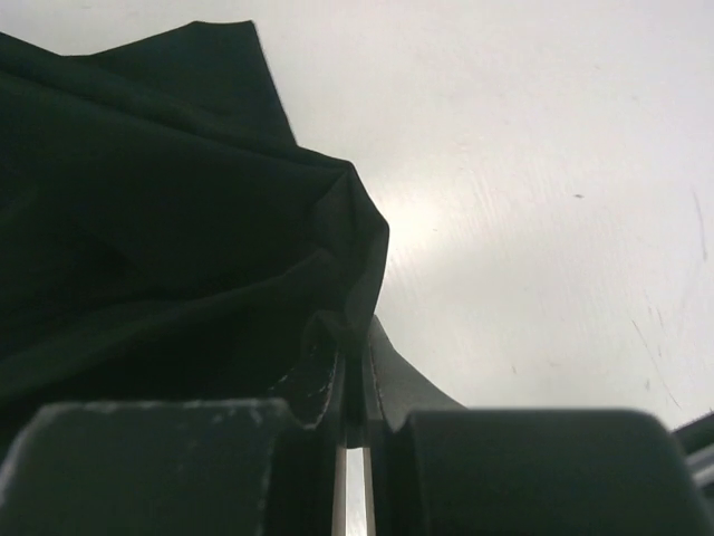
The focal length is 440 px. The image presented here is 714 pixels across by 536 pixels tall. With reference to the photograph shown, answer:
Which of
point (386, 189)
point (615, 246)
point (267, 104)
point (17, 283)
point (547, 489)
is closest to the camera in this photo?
point (547, 489)

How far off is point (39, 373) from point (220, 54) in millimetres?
171

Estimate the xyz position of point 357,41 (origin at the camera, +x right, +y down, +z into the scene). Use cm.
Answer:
(0.0, -13.4, 25.1)

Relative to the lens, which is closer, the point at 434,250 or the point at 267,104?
the point at 267,104

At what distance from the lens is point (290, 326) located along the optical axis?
21.1 centimetres

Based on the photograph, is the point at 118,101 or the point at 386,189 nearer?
the point at 118,101

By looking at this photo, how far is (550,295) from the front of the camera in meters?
0.282

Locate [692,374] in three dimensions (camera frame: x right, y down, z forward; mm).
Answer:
(236, 71, 305)

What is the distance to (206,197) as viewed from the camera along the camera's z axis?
20.3 centimetres

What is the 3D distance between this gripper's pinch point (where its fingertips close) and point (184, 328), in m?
0.092

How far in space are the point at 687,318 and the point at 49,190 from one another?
0.388m

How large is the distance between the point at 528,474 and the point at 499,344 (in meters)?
0.262

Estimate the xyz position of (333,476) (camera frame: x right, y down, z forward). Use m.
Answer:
(-0.004, 0.030, 0.065)

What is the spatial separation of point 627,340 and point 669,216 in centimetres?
8.9

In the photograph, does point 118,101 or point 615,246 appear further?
point 615,246

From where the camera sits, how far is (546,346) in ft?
0.931

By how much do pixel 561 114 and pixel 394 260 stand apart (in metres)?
0.144

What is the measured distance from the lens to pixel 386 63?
25.5cm

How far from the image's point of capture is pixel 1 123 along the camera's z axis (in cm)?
18.1

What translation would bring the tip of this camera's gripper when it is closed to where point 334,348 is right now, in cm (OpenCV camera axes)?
(-0.5, 0.1, -4.1)

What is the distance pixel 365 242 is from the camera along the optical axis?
8.96 inches

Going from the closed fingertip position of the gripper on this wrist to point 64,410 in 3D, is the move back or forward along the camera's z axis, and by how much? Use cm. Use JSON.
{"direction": "back", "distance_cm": 11.5}

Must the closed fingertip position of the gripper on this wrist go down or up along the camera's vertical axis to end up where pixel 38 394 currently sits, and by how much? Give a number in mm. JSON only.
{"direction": "down", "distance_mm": 37}

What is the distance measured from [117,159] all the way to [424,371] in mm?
201

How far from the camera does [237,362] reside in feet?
0.678

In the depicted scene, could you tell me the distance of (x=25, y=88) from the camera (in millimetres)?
181

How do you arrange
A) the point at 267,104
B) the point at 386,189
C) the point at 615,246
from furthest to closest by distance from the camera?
the point at 615,246
the point at 386,189
the point at 267,104
